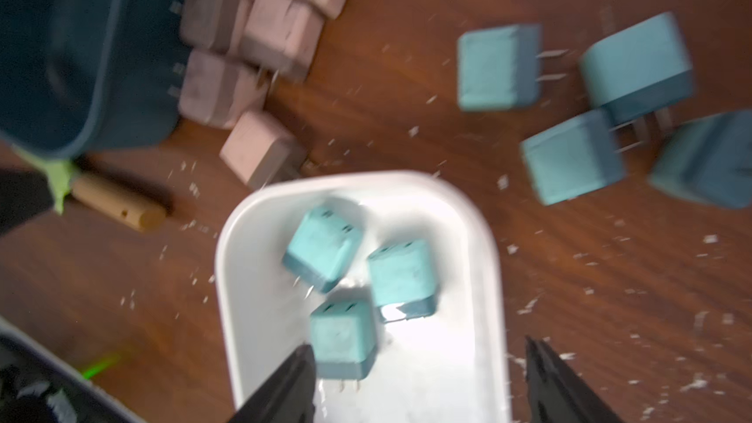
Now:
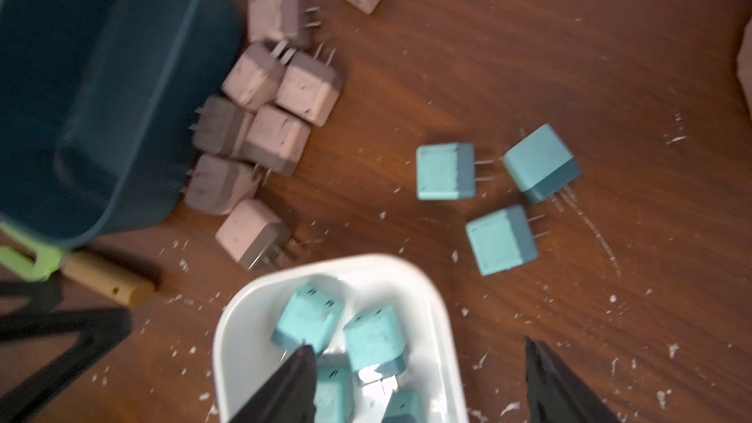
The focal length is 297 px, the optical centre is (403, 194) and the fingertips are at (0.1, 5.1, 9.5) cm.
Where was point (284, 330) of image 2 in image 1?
[295, 253]
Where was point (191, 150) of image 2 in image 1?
[180, 44]
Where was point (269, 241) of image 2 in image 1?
[280, 160]
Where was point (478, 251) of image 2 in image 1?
[539, 172]
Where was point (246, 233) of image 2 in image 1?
[253, 150]
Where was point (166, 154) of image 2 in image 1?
[154, 49]
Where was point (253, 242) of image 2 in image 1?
[261, 161]
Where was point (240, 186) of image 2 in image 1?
[242, 93]
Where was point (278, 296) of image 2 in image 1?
[288, 216]
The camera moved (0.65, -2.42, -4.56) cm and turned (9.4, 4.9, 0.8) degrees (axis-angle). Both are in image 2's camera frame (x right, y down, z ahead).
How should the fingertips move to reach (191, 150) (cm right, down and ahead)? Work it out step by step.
In image 1: (180, 44)
Lens distortion: small, but non-square pixels can throw off triangulation
Depth ≈ 26.4 cm
Right of the camera ≈ -19.0 cm
Down from the camera ≈ -3.7 cm
From the fingertips = (right, down, depth) − fingertips = (-19.0, -3.7, 26.4) − (0.1, 5.1, 9.5) = (-19.1, -8.8, 16.9) cm
Would closing now pinch that exact spot? no
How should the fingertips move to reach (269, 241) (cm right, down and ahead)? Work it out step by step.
In image 1: (280, 160)
Lens distortion: small, but non-square pixels can throw off triangulation
Depth ≈ 24.7 cm
Right of the camera ≈ -11.1 cm
Down from the camera ≈ 3.7 cm
From the fingertips = (right, down, depth) − fingertips = (-11.1, 3.7, 24.7) − (0.1, 5.1, 9.5) = (-11.2, -1.4, 15.2) cm
Would closing now pinch that exact spot? no
